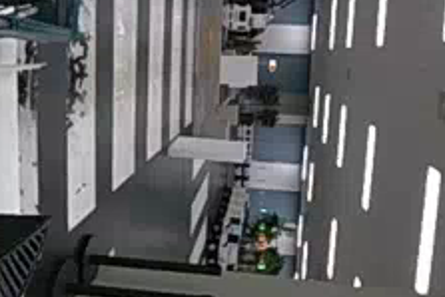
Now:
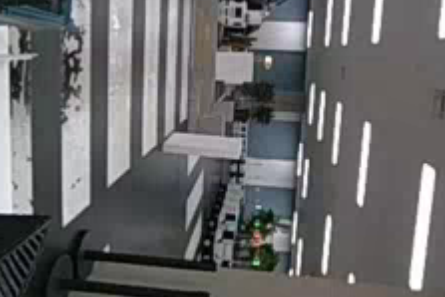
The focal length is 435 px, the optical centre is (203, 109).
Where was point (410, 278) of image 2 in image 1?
[416, 282]
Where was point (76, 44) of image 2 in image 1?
[81, 50]
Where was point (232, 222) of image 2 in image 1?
[237, 226]
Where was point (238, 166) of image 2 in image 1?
[243, 170]
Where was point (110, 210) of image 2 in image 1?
[116, 214]
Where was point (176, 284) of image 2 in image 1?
[181, 288]
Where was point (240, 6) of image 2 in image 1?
[244, 10]
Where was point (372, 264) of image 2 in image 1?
[378, 267]
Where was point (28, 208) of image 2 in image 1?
[33, 212]
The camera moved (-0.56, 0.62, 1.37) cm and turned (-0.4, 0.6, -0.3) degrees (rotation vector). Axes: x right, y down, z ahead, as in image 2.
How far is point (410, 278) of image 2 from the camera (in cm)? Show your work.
Same point in image 1: (416, 282)
Lens distortion: small
Without the rotation = (416, 282) rotated by (0.4, -0.6, 0.3) degrees = (409, 279)
Parallax in x = 409 - 410 = -1 px, too small to triangulate
Depth by eye ≈ 423.7 cm
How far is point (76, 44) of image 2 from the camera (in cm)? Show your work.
Same point in image 1: (81, 50)
Lens distortion: small
Without the rotation = (81, 50) rotated by (0.4, -0.6, 0.3) degrees = (76, 46)
Parallax in y = 46 - 44 = 2 px, too small to triangulate
Depth by eye ≈ 257.4 cm
